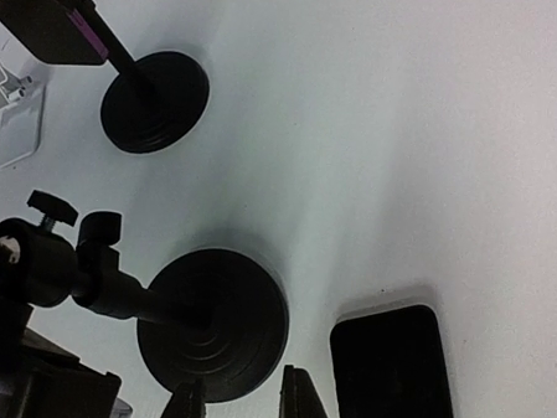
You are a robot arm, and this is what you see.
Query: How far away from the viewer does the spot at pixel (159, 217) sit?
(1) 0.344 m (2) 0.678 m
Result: 1
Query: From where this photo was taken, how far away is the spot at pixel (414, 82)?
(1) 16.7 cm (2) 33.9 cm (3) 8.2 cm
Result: 2
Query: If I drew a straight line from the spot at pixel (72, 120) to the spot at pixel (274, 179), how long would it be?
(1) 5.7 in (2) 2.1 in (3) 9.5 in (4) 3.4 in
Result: 3
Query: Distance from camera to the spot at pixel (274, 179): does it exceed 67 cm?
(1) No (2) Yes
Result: 1
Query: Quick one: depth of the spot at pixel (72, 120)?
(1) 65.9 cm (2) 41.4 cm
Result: 2
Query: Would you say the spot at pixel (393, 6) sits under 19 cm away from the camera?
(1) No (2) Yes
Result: 1
